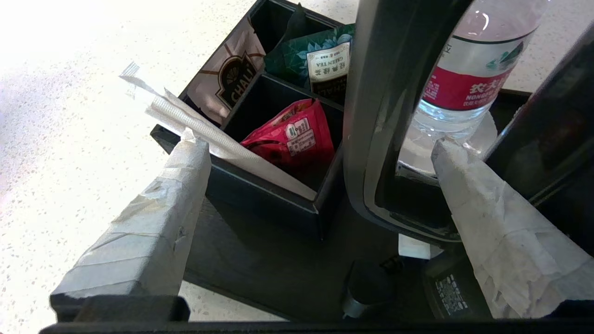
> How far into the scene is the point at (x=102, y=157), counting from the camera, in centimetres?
28.2 centimetres.
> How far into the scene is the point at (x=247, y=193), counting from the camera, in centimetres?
19.1 centimetres.
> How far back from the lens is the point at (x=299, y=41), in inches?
8.4 inches.
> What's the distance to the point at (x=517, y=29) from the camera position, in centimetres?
15.4 centimetres.
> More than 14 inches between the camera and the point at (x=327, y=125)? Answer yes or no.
No.
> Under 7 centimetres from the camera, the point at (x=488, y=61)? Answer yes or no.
No.
